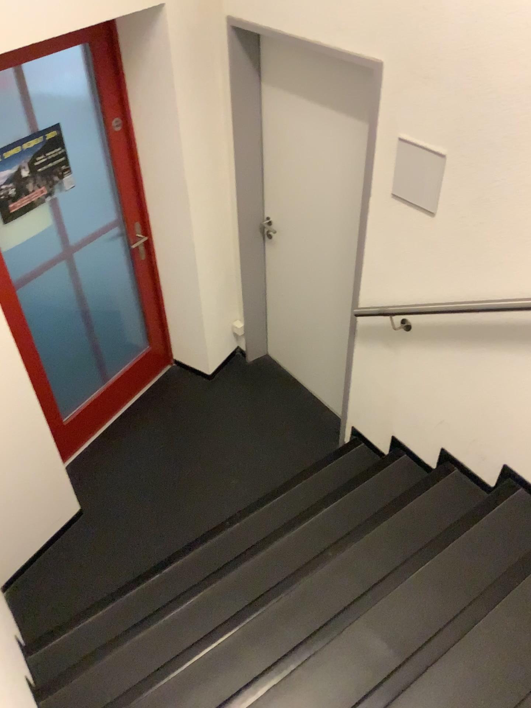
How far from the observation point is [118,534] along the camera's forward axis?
292cm

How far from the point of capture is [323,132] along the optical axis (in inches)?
102

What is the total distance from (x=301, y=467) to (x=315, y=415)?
46 centimetres

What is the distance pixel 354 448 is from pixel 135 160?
187 cm

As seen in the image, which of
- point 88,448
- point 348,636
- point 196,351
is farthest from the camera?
point 196,351

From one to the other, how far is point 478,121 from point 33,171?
69.5 inches

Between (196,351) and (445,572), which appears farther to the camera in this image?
(196,351)

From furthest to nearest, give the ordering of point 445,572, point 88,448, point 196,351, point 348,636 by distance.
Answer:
point 196,351, point 88,448, point 445,572, point 348,636

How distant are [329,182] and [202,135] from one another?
70cm

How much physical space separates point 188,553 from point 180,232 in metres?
1.64

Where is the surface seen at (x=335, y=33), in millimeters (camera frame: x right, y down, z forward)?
(255, -1135, 2123)

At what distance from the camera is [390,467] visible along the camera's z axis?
9.32ft

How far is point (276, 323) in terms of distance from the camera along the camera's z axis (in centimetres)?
372

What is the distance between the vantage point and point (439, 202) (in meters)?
2.03

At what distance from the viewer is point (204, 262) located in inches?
129

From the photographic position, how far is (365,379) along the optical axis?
288cm

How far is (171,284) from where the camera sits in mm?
3439

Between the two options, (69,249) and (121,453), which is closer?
(69,249)

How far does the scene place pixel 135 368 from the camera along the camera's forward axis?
3648 millimetres

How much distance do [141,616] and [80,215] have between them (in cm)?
184

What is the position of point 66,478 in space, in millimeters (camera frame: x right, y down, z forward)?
(-1052, 702, 3115)

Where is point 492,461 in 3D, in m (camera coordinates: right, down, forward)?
(0.91, 0.46, 2.35)

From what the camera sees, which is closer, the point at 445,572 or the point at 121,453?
the point at 445,572
